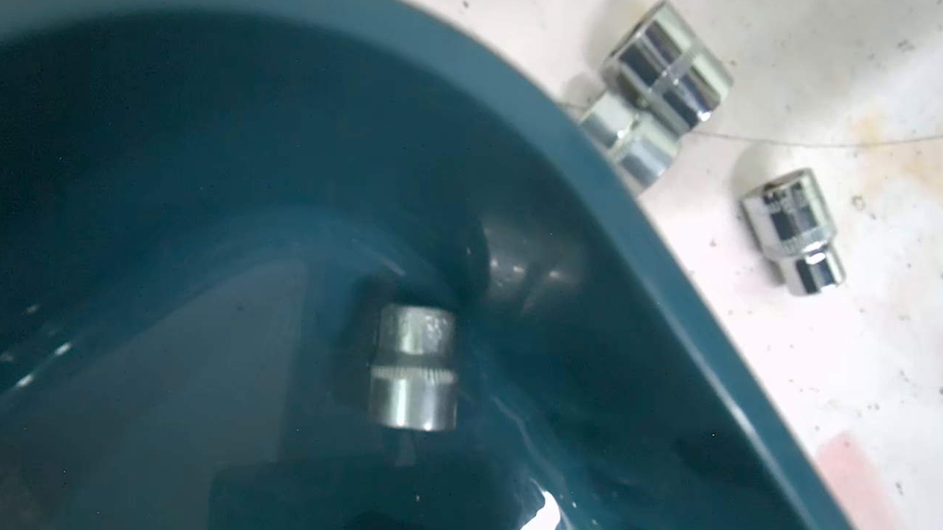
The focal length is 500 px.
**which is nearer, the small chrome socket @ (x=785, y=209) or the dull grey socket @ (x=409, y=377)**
The dull grey socket is nearer the lens.

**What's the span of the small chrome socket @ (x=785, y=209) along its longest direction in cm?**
I make the small chrome socket @ (x=785, y=209) about 3.1 cm.

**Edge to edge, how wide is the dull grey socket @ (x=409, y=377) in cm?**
I'd say 1.8 cm.

